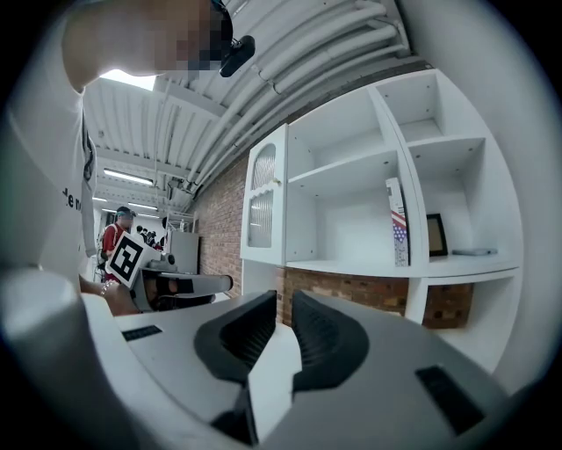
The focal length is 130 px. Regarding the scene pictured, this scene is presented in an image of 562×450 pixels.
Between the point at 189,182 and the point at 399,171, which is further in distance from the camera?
the point at 189,182

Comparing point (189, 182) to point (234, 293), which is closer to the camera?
point (234, 293)

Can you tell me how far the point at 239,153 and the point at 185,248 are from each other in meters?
1.825

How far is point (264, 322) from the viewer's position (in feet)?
0.290

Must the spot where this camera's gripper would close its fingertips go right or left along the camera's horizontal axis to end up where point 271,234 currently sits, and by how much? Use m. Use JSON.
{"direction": "left", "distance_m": 0.042}

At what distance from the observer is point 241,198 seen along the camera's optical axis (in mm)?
1346

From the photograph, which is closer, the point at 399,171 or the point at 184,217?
the point at 399,171

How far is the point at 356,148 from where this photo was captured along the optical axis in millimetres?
534

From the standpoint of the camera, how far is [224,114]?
0.977m

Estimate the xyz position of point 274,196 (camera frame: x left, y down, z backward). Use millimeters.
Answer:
(40, -111, -505)

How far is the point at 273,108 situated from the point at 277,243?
1.229m

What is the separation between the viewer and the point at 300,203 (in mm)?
547

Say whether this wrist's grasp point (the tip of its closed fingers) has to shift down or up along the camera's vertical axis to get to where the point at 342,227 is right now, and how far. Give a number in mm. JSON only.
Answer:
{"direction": "up", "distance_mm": 43}

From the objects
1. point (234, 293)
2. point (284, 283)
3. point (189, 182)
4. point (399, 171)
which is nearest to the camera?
point (399, 171)

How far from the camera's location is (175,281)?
130 millimetres

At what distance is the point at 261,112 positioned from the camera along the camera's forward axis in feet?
3.374

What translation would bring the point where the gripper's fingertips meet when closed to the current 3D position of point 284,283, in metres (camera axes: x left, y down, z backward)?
(-0.008, 0.323, -0.704)

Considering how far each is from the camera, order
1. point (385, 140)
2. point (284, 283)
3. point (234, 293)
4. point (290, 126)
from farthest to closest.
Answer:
point (234, 293) → point (284, 283) → point (290, 126) → point (385, 140)

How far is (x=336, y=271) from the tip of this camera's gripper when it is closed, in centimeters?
27.3

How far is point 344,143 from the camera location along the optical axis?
0.576 meters

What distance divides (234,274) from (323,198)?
1137mm

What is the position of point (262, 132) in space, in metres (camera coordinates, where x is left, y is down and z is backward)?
(0.250, -1.023, -1.277)

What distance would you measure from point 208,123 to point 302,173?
5.935 feet

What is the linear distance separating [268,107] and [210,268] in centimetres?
212.8

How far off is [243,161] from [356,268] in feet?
5.314

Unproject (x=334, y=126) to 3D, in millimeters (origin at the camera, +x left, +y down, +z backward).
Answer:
(-225, -452, -503)

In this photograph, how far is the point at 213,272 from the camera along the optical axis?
1654 mm
